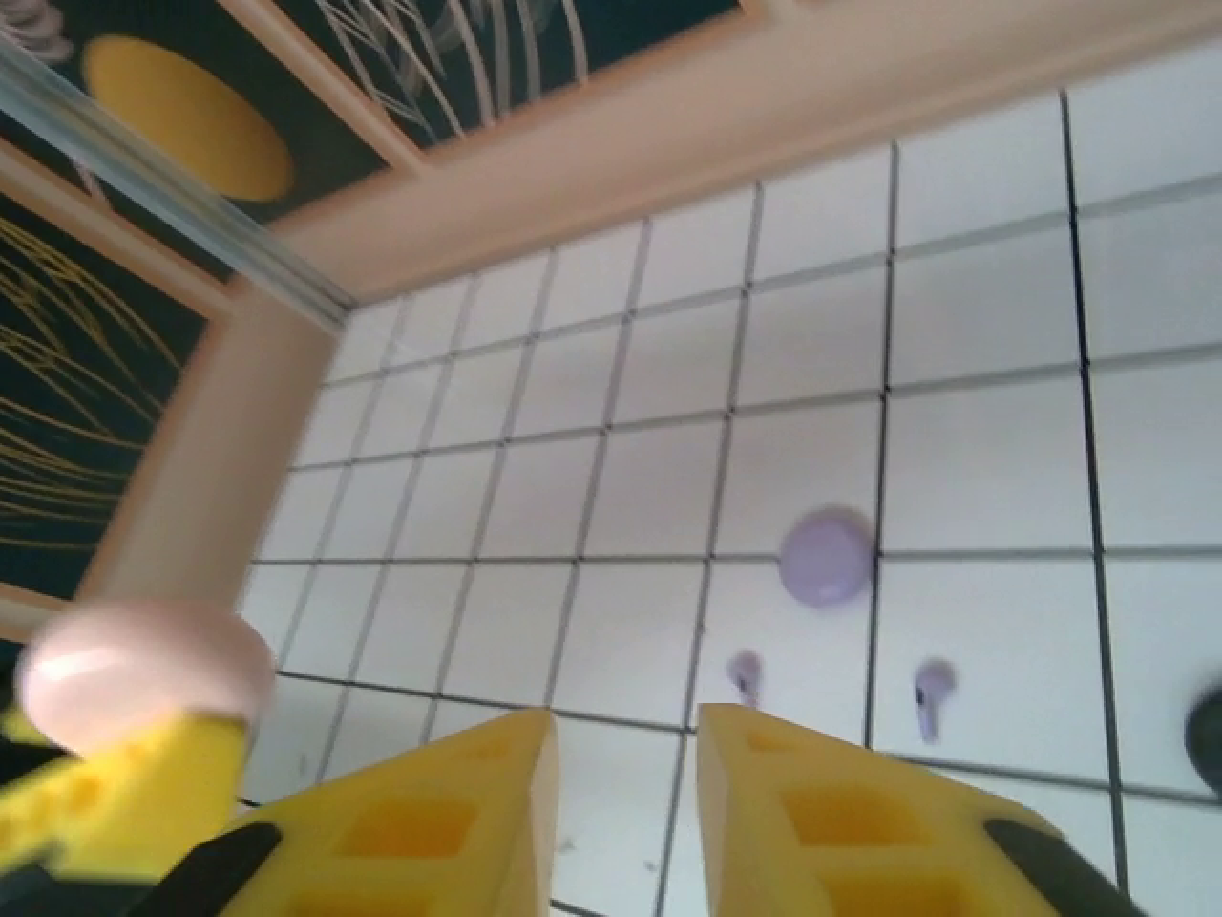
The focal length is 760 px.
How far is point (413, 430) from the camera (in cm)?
68.7
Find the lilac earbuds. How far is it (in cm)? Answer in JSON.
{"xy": [743, 673], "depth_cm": 40.7}
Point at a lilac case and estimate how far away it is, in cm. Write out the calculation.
Pixel: (825, 556)
Edge pixels: (778, 556), (873, 556)
Size in the image = 873 - 778 = 95 px
Real size: about 4.9 cm
Distance from the camera = focal length * real size / size in the image = 760 * 4.9 / 95 = 39.2 cm
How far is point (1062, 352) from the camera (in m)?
0.389
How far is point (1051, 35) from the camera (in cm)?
45.6
